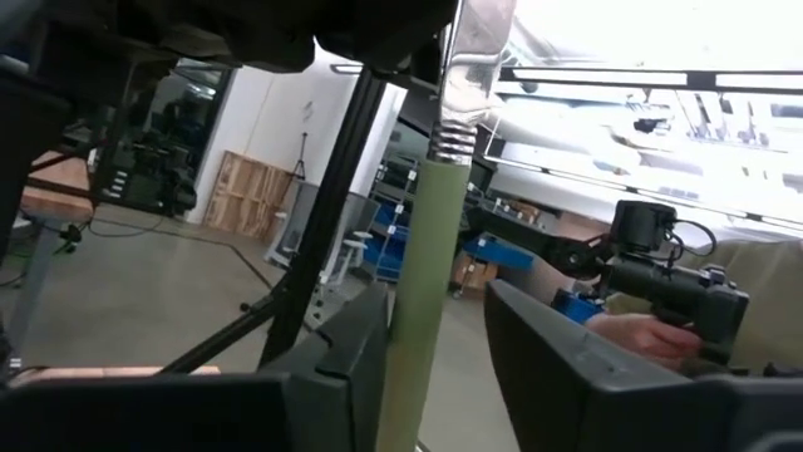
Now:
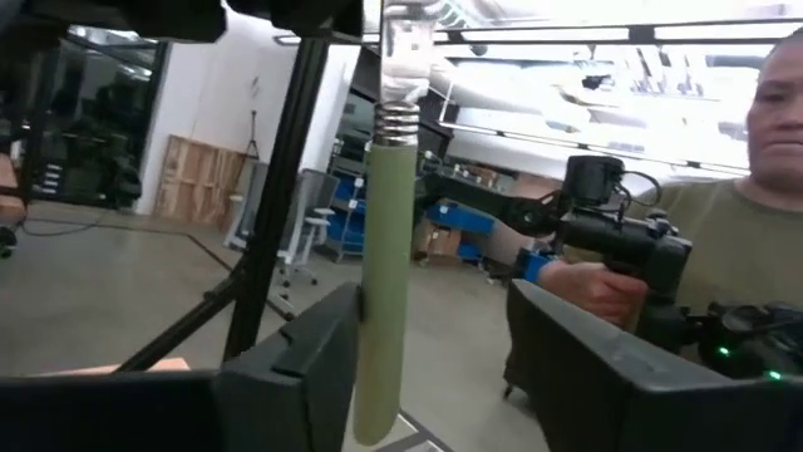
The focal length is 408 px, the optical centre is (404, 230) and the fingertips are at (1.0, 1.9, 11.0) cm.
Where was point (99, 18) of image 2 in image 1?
[208, 52]
